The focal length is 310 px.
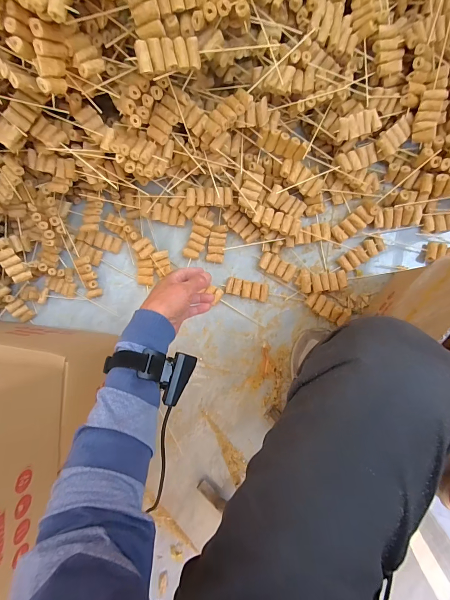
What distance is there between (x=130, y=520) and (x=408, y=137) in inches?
28.60

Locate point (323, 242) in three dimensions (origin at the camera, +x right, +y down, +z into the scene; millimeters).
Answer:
(211, -124, 659)

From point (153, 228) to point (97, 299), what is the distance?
0.726ft

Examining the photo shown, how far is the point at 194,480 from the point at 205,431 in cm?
12.3

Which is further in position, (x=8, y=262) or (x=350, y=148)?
(x=8, y=262)

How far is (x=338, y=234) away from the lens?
2.105ft

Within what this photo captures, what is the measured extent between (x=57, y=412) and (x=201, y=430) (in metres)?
0.336

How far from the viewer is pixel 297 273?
2.197 feet

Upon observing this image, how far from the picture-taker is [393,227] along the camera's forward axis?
24.40 inches

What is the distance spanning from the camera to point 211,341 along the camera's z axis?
2.351ft

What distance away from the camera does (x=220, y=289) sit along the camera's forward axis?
691 mm

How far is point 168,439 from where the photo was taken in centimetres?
72.1

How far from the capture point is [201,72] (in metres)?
0.552

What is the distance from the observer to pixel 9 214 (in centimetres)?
70.0

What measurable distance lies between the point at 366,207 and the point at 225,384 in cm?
48.9

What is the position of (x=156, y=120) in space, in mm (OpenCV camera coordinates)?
(-119, -311, 532)

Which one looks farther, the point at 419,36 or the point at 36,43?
the point at 419,36

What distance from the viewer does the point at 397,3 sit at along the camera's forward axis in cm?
56.2

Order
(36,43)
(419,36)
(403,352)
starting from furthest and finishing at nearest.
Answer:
(419,36), (36,43), (403,352)

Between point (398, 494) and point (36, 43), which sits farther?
point (36, 43)

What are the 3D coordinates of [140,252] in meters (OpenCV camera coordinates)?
(-0.188, -0.105, 0.684)

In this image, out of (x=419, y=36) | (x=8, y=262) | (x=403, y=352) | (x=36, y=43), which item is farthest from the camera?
(x=8, y=262)

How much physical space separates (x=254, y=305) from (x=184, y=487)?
1.549 ft
